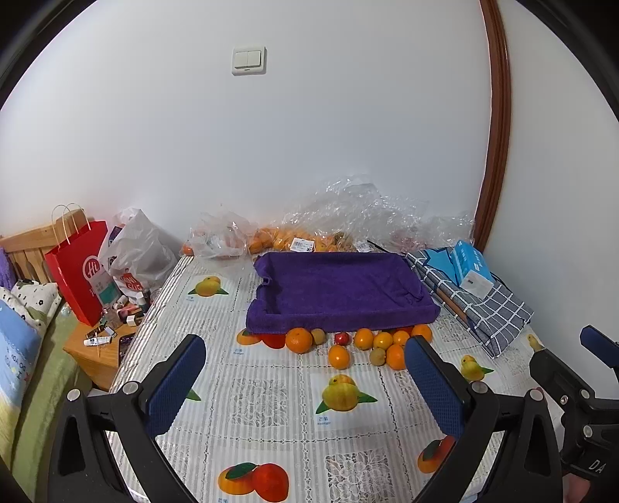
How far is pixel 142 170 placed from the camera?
1.836 ft

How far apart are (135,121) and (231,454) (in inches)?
32.58

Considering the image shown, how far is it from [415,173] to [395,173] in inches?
2.74

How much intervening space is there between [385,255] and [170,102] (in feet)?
2.400

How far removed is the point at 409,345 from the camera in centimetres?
10.3

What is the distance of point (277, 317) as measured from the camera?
14.94 inches

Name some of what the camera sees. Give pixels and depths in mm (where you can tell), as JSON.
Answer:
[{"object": "purple towel", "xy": [341, 293], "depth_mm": 486}, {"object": "red paper bag", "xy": [79, 271]}, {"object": "blue tissue pack", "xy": [474, 271], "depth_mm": 445}, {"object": "small red fruit", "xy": [341, 339], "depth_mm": 372}]

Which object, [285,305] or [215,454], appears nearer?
[215,454]

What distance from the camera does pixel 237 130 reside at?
54.1 cm

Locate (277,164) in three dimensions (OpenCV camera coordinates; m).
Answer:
(-0.076, -0.282, 0.601)

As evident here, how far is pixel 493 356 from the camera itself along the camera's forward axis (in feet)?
1.082

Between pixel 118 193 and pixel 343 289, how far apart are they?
771 mm

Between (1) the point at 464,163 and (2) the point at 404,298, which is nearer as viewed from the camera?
(2) the point at 404,298

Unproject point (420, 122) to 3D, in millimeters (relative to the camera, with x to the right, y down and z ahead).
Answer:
(337, -428, 540)

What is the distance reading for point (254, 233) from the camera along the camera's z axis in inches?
24.16

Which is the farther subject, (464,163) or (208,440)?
(464,163)

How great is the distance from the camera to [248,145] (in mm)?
566

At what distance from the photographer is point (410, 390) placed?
0.983 ft
